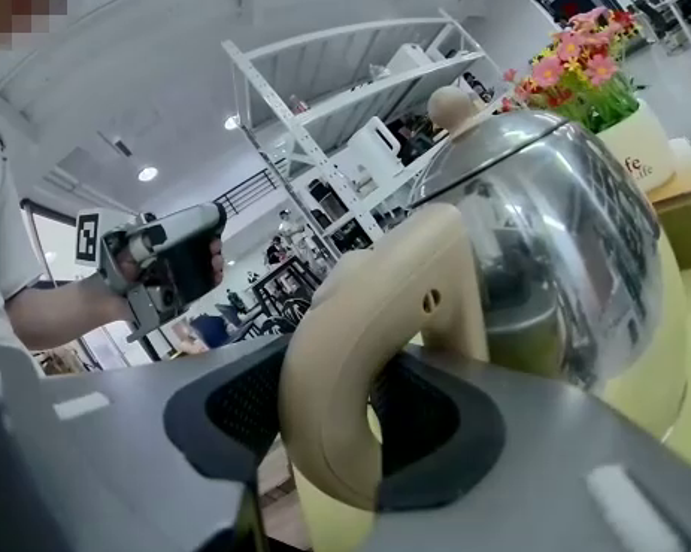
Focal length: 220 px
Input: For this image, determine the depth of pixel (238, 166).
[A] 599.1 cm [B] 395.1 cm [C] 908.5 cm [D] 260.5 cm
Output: A
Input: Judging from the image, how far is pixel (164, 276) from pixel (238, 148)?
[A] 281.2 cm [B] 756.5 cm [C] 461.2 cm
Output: B
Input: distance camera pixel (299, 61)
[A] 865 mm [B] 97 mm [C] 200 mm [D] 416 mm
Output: A
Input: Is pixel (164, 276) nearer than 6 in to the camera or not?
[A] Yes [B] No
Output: B
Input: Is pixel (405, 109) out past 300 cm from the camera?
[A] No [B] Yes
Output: A
